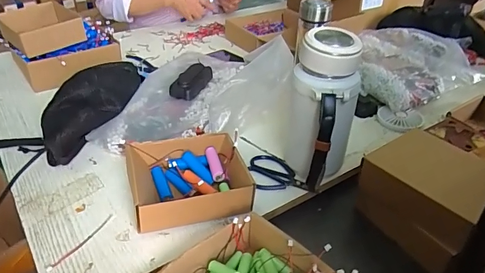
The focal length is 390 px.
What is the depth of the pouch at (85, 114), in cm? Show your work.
Endpoints: (46, 154), (136, 66)
True size ≈ 21.5 cm
Size in pixels = √((136 - 46)² + (154 - 66)²) = 126 px
Distance = focal length · true size / size in pixels = 390 · 21.5 / 126 = 66.5 cm
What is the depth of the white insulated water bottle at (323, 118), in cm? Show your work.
Endpoints: (329, 26), (314, 191)
True size ≈ 23.7 cm
Size in pixels = √((329 - 314)² + (191 - 26)²) = 166 px
Distance = focal length · true size / size in pixels = 390 · 23.7 / 166 = 55.7 cm
